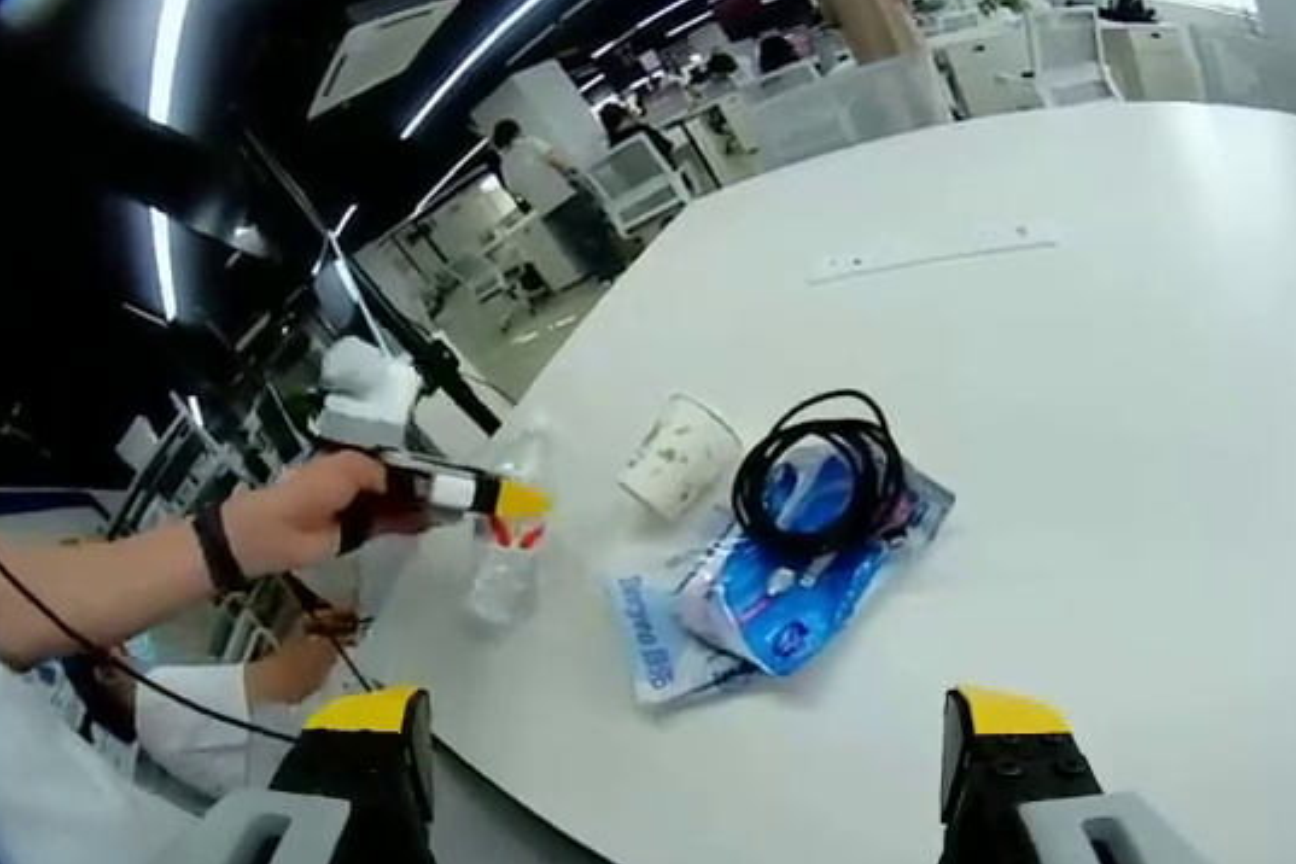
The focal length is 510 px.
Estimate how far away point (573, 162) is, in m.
3.250
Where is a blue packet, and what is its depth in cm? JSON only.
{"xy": [771, 614], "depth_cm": 26.4}
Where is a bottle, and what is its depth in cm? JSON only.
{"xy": [495, 597], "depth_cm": 42.2}
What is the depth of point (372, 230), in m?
4.257
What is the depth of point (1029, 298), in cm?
34.0
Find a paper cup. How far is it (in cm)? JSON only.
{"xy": [689, 447], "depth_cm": 36.3}
